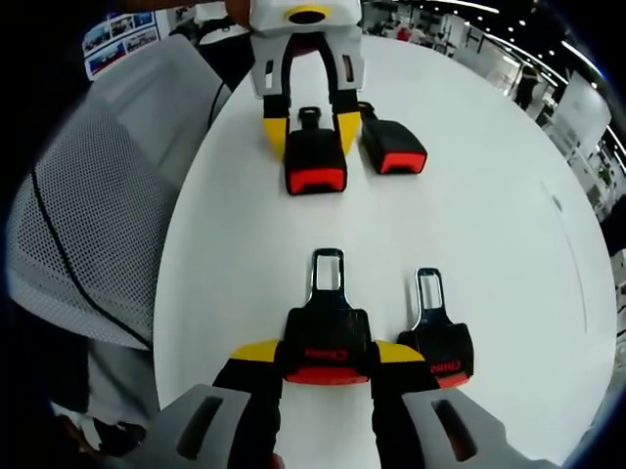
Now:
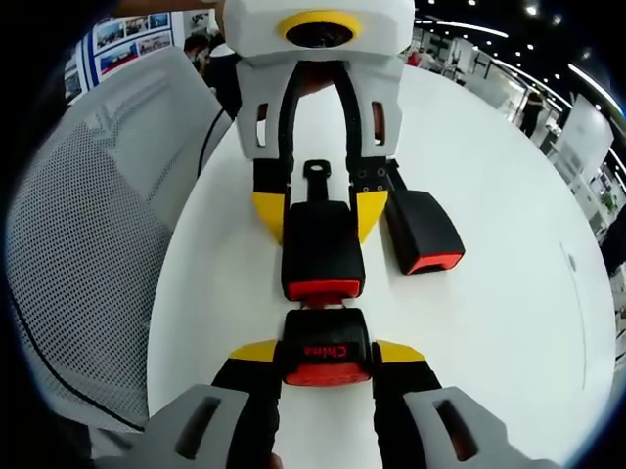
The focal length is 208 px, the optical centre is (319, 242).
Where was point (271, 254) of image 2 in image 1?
[275, 169]
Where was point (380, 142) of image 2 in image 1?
[351, 80]
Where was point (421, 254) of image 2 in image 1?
[387, 150]
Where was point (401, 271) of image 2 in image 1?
[376, 172]
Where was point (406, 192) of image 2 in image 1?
[377, 121]
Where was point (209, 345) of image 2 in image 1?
[221, 238]
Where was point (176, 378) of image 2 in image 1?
[188, 276]
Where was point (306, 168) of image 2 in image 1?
[301, 112]
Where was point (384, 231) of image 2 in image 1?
[362, 150]
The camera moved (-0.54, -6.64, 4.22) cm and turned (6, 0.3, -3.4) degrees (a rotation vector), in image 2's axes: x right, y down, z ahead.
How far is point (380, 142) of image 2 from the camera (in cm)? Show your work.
Same point in image 1: (351, 80)
Lens distortion: too large to triangulate
Depth by eye ≈ 12.0 cm
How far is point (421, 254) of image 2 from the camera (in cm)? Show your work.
Same point in image 1: (387, 150)
Lens distortion: too large to triangulate
Depth by eye ≈ 13.2 cm
